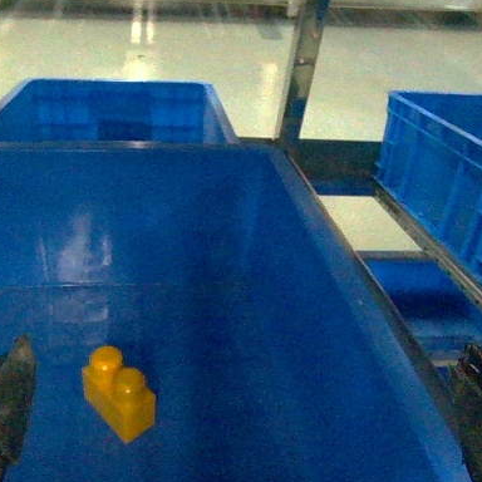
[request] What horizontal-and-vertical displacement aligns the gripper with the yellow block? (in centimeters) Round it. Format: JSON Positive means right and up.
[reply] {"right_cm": -7, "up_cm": -23}
